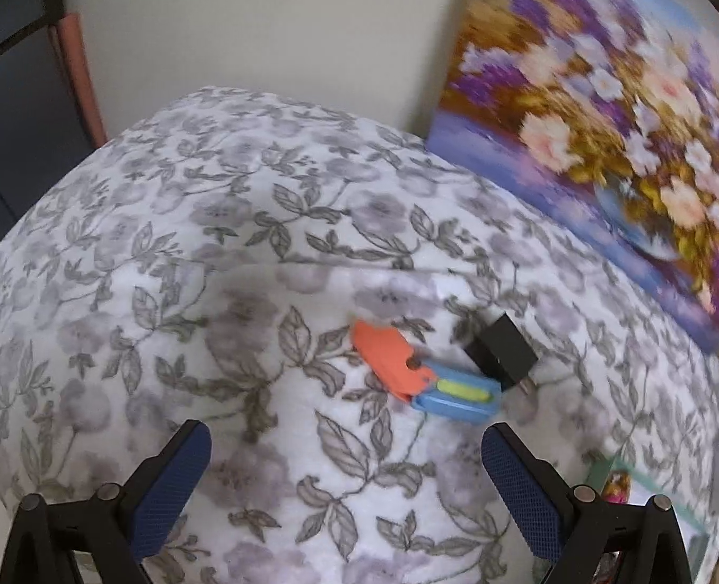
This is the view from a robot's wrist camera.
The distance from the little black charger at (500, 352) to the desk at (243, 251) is 244 mm.
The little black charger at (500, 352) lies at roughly 235 mm from the camera.
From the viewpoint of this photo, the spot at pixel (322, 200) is 345 mm away.
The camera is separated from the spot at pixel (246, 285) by 271 mm.
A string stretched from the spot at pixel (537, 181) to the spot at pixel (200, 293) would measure 416 mm.
